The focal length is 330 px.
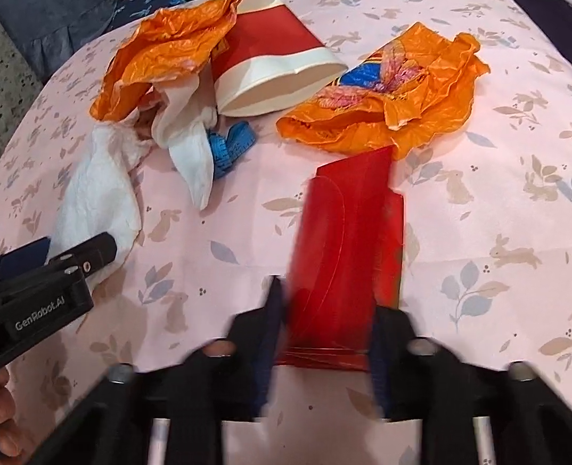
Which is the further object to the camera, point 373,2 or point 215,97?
point 373,2

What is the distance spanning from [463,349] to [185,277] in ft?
0.47

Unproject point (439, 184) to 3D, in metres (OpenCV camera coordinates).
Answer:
(0.083, -0.025, 0.165)

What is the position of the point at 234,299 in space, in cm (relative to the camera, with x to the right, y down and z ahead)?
(-2.6, 3.4, 16.3)

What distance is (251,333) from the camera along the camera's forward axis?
0.09m

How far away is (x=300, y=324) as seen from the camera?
4.49 inches

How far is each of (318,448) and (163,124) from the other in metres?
0.19

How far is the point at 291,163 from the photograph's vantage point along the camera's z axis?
0.631 feet

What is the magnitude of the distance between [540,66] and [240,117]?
0.25 metres

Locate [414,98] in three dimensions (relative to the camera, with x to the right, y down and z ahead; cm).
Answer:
(7.5, -8.0, 17.4)

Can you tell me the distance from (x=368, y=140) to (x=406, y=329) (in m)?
0.10

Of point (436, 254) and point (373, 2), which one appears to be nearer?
point (436, 254)

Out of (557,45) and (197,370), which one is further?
(557,45)

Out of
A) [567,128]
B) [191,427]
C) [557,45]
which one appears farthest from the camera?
[557,45]

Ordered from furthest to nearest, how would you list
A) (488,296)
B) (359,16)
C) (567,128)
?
(359,16)
(567,128)
(488,296)

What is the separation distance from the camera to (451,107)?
0.556 feet

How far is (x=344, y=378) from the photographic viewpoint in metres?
0.13

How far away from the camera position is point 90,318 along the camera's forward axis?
0.580 ft

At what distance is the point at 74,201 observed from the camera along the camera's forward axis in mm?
190

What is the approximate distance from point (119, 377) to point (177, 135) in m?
0.15

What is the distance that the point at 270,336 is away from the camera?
8.9 centimetres

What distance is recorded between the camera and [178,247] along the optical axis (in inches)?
7.29

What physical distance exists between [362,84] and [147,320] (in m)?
0.20
